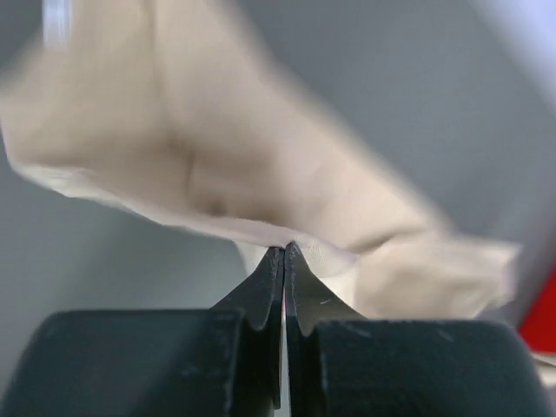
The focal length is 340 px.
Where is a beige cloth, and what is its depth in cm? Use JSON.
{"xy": [151, 109], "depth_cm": 28.6}
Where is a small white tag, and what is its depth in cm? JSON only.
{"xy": [58, 26], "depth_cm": 26.4}
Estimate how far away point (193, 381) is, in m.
0.030
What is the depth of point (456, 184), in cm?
41.9
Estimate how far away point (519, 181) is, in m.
0.453
